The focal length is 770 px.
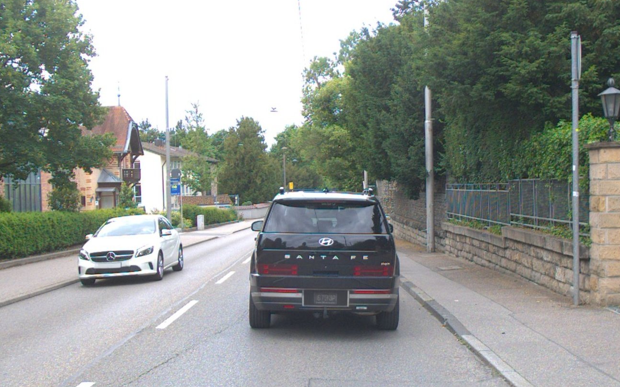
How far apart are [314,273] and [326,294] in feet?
1.02

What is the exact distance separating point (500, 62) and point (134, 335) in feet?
25.4

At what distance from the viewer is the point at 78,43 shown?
31793 millimetres

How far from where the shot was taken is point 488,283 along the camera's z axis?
14.1 metres

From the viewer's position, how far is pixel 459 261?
1969 centimetres

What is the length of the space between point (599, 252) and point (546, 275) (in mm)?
2485

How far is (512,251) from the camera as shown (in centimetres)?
1510

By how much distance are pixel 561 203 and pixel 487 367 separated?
542 centimetres

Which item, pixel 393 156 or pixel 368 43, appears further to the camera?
pixel 368 43

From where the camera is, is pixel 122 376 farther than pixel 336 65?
No

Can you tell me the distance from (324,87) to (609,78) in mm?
60030

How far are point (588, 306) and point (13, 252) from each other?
17831 millimetres

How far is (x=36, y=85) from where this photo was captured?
26.8m

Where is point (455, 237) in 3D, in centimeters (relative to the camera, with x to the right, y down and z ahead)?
(394, 115, 2101)

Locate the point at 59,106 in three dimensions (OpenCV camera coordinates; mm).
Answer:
(-8923, -2977, 27666)

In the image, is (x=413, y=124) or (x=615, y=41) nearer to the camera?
(x=615, y=41)

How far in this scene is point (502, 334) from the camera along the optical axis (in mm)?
9045

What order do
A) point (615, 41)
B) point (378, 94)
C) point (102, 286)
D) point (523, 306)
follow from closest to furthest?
point (523, 306)
point (615, 41)
point (102, 286)
point (378, 94)

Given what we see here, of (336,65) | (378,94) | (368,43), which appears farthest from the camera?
(336,65)

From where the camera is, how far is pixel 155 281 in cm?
1703

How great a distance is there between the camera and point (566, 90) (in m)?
13.1

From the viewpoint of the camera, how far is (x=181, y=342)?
28.7 feet

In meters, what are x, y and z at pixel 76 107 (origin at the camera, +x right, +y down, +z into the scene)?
(-8.71, -3.07, 28.97)
